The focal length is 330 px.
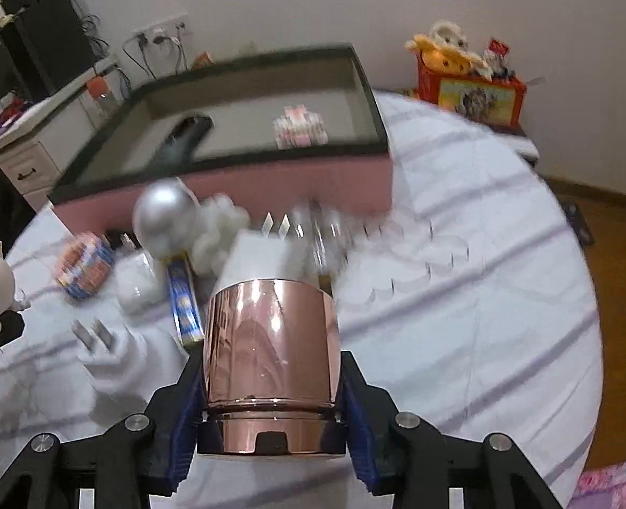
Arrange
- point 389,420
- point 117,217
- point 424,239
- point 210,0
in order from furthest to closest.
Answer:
point 210,0, point 117,217, point 424,239, point 389,420

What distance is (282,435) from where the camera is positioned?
79mm

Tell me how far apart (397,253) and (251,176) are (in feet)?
0.35

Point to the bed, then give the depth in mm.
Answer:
[462,338], 162 mm

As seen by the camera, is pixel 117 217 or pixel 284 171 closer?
pixel 284 171

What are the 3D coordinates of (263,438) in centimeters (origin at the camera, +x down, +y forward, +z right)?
(4.9, 7.8, -1.2)

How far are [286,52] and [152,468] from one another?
0.41m

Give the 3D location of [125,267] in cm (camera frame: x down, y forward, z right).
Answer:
(0.8, 20.2, -13.0)

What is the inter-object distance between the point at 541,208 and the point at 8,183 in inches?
82.55

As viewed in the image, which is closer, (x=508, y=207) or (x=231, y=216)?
(x=231, y=216)

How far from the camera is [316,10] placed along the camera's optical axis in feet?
2.88

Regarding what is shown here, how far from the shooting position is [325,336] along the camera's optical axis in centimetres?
10.0

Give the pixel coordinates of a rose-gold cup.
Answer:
[269, 345]

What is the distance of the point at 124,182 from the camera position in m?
0.21

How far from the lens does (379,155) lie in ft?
0.64

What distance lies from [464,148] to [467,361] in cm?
19.8

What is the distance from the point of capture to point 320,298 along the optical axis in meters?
0.11

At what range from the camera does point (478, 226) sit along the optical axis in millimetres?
211

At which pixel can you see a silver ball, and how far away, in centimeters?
(164, 219), 17.8 centimeters

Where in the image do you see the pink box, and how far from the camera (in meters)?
(276, 182), 0.212 meters

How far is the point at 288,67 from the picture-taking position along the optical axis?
35.4cm

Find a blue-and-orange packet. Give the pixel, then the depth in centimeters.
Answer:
(86,265), 20.3 centimeters
